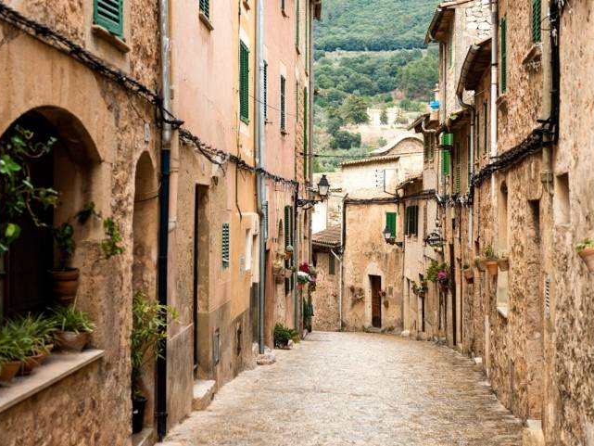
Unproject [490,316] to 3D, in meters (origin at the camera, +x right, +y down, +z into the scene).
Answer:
(3.44, 1.66, 15.21)

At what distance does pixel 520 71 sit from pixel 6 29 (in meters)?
8.55

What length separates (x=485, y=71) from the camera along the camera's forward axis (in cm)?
1750

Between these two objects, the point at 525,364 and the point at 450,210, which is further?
the point at 450,210

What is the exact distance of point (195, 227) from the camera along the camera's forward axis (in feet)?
40.9

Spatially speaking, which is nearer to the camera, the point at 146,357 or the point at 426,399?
the point at 146,357

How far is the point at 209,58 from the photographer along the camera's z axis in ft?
40.0

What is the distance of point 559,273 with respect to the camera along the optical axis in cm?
867

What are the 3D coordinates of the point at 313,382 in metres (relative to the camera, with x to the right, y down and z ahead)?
(0.29, 2.75, 14.73)

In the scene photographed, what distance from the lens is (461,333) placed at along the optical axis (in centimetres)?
2311

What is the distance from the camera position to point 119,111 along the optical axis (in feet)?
25.1

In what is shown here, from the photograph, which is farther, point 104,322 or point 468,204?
point 468,204

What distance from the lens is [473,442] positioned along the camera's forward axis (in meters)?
10.0

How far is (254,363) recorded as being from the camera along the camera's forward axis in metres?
16.9

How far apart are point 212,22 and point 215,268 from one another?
3640mm

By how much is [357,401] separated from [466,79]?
824 centimetres

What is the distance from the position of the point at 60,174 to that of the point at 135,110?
1495 millimetres

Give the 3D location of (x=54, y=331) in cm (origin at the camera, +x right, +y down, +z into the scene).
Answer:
(-190, 85, 664)

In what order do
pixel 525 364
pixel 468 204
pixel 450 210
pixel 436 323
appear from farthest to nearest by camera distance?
pixel 436 323 → pixel 450 210 → pixel 468 204 → pixel 525 364

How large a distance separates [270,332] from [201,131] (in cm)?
916

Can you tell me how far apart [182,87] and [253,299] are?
786 cm

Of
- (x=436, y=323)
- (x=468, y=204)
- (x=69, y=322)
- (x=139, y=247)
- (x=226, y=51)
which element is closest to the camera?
(x=69, y=322)

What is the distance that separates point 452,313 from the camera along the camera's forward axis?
24.9 m
